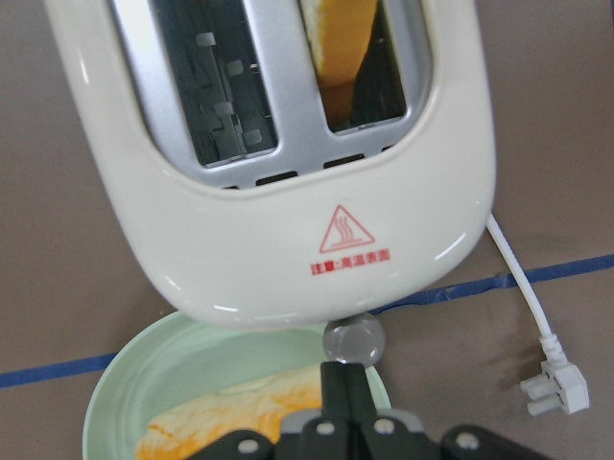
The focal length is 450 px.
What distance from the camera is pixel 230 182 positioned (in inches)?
5.39

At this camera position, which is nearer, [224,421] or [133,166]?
[133,166]

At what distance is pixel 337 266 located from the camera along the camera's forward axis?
139mm

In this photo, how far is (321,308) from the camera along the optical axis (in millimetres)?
142

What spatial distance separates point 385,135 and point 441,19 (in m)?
0.039

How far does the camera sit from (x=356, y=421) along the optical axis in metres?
0.121

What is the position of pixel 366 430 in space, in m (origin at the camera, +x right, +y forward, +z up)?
(0.015, 0.112, -0.051)

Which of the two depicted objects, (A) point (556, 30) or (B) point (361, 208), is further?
(A) point (556, 30)

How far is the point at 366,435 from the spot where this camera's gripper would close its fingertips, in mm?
50

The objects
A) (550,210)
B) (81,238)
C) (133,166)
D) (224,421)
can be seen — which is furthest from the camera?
(550,210)

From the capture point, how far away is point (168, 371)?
0.293 meters

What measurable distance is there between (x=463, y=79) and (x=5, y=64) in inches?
10.87

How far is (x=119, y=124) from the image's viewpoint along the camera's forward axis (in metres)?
0.130

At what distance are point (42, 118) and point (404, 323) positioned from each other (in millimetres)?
271

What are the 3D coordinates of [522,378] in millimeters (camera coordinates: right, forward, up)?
(154, 322, -107)

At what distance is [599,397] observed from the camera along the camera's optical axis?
1.077 feet

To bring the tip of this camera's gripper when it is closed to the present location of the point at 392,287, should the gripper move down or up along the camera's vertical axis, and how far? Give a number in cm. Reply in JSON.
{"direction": "up", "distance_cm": 3.9}

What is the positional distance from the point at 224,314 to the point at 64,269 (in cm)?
19.8

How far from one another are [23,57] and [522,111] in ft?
1.056

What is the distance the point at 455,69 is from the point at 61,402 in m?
0.312

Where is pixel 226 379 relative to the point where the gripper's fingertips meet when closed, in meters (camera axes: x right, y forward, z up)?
(-0.067, 0.138, -0.042)

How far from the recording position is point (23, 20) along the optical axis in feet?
0.887

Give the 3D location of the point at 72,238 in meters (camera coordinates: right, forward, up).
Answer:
(-0.152, 0.287, -0.005)

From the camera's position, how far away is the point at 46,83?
0.276 meters

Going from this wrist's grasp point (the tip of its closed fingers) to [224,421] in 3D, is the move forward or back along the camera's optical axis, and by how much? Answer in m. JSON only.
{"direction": "forward", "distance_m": 0.106}

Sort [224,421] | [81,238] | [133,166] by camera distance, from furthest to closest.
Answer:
[81,238] > [224,421] > [133,166]
